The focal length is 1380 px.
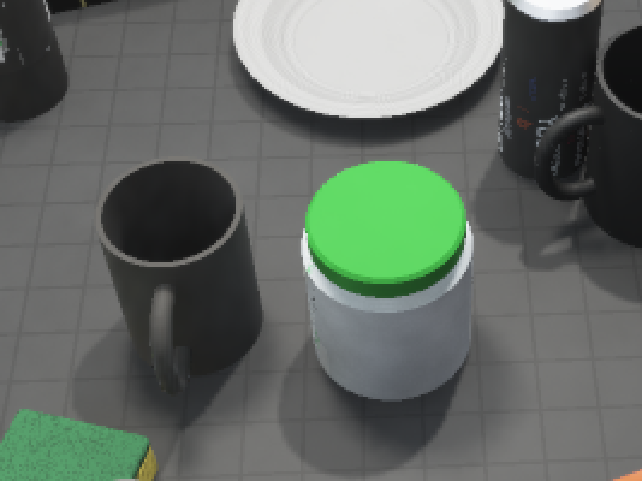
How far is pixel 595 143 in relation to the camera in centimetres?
74.5

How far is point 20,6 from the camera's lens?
80.9 cm

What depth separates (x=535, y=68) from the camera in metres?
0.733

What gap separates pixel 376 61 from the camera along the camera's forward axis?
2.868 ft
